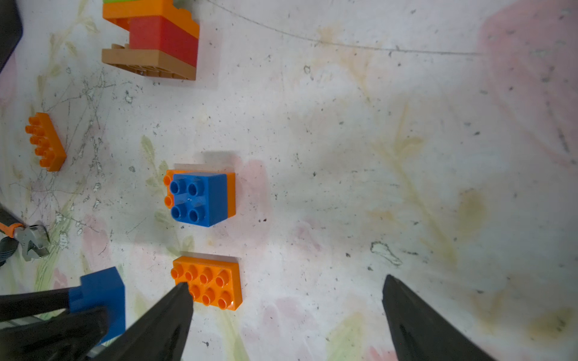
<question>Trimming the image from the bottom edge upward, which of the orange oblong brick near <217, 294> or the blue square lego brick near <197, 188> stays visible longer?
A) the orange oblong brick
B) the blue square lego brick</question>
<answer>B) the blue square lego brick</answer>
<question>The blue square lego brick near <197, 188> would fall on which page of a book spread, left or right, if the image is printed as-is?
A) right
B) left</question>
<answer>B) left</answer>
<question>Someone sees this photo reflected in a mirror. Which half, right or left, should they look at to find the blue square lego brick near <197, 188>?
A) left
B) right</question>
<answer>B) right</answer>
